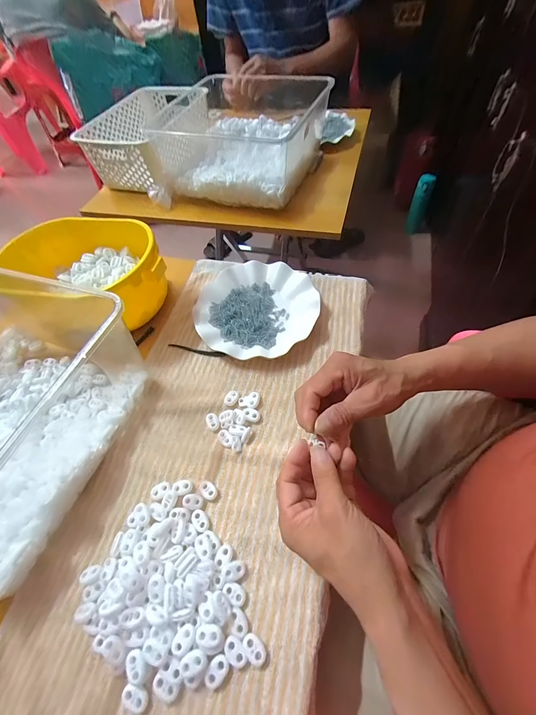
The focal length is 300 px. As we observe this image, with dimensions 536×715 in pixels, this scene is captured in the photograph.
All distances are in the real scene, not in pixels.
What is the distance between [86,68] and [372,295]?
1.353 meters

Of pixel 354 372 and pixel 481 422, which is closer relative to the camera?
pixel 354 372

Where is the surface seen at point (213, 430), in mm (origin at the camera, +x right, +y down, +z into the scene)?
(-66, 89, 365)

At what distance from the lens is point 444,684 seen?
7.71 inches

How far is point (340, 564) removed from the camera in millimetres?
220

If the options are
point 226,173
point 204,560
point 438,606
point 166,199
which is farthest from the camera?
point 166,199

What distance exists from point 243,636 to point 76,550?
0.617 feet

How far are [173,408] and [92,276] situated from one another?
254 millimetres

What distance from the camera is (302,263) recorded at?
1.277 metres

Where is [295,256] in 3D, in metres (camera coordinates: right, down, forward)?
(0.111, -0.404, 1.207)

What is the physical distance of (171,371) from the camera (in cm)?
42.1

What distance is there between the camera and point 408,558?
1.160 feet

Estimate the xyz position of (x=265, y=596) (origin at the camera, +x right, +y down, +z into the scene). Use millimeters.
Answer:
(-2, 221, 278)

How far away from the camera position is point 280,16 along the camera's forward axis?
901 millimetres

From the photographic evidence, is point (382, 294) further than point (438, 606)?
Yes

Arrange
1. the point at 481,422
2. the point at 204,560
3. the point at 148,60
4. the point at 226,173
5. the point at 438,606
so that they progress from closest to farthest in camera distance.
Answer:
1. the point at 204,560
2. the point at 438,606
3. the point at 481,422
4. the point at 226,173
5. the point at 148,60

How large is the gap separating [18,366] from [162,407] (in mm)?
237

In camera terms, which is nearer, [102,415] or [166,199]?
[102,415]

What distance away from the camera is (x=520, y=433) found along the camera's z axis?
12.03 inches

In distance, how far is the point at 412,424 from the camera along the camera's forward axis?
0.401 meters

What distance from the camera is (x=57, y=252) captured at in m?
0.510

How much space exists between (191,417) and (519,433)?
36.0cm
